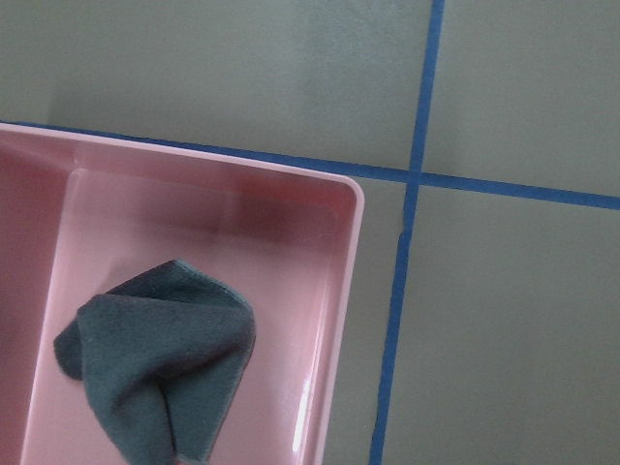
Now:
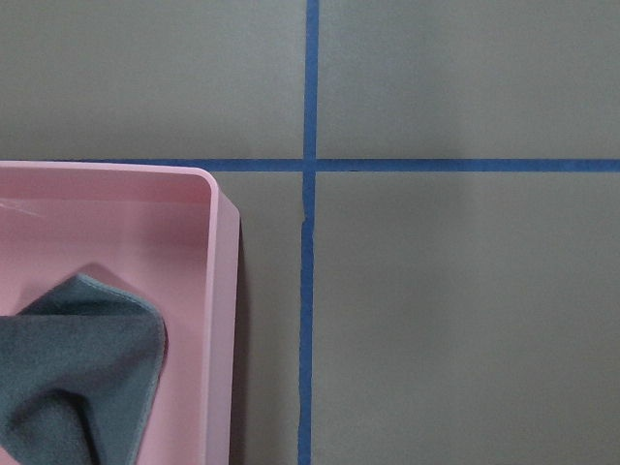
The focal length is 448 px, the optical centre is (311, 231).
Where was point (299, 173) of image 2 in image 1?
[403, 184]
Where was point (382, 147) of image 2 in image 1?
[487, 169]
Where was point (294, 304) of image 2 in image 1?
[384, 313]
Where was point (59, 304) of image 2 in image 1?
[154, 287]
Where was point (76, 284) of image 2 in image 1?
[173, 269]
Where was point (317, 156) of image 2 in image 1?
[423, 169]
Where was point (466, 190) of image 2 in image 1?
[564, 221]
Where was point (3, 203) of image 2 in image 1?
[99, 178]
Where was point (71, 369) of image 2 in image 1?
[173, 356]
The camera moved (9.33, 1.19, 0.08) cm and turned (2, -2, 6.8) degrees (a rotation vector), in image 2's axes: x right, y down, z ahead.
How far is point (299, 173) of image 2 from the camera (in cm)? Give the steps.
In image 1: (403, 184)
Lens distortion: small
Without the rotation = (403, 184) rotated by (-2, 2, -6.8) degrees = (414, 188)
Shift in x = 414 - 299 = 115 px
Pixels from centre = 414 - 311 = 103 px
Depth = (focal length * move right - pixels from centre * move ahead) / shift = (448 * 9.33 - 103 * 0.08) / 115 = (4179.84 - 8.24) / 115 = 4171.6 / 115 = 36.3 cm
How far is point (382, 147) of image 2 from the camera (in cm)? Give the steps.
In image 1: (487, 169)
Lens distortion: small
Without the rotation = (487, 169) rotated by (-2, 2, -6.8) degrees = (497, 163)
Shift in x = 497 - 382 = 115 px
Pixels from centre = 497 - 311 = 186 px
Depth = (focal length * move right - pixels from centre * move ahead) / shift = (448 * 9.33 - 186 * 0.08) / 115 = (4179.84 - 14.88) / 115 = 4164.96 / 115 = 36.2 cm
